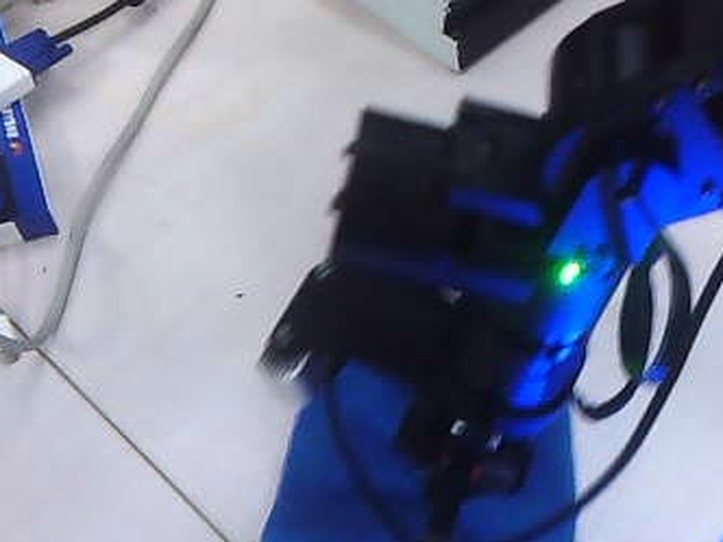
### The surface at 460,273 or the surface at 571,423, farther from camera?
The surface at 571,423

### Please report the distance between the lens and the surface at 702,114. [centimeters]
28.1 cm

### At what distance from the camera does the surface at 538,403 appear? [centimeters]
40.9 cm

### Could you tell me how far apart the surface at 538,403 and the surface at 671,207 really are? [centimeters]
13.2 cm

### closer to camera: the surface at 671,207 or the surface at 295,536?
The surface at 671,207

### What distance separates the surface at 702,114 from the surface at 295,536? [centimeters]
30.8 cm

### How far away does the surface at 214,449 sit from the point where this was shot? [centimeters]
54.0 cm

